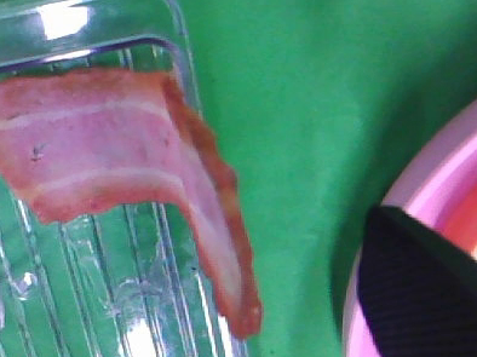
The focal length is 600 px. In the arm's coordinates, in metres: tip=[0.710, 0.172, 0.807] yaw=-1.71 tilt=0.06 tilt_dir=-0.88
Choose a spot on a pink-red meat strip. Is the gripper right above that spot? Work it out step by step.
Pink-red meat strip: pixel (87, 139)
Going straight down, the gripper lands at: (155, 140)
Offset right in the picture ≈ -0.020 m
Offset up in the picture ≈ -0.006 m
Picture right, in the arm's axes = (cos(yaw), sin(yaw)) = (cos(-1.71), sin(-1.71)) = (-0.139, -0.990)
Picture up, in the arm's axes = (-sin(yaw), cos(yaw)) = (0.990, -0.139)
Move = offset right * picture right + offset up * picture up = -0.020 * (-0.139, -0.990) + (-0.006) * (0.990, -0.139) = (-0.003, 0.021) m
New position = tip + move = (0.710, 0.172) + (-0.003, 0.021) = (0.707, 0.193) m
Distance to move = sqrt((-0.003)^2 + 0.021^2) = 0.021 m
Lined up (within 0.02 m)? 0.021 >= 0.02, so no
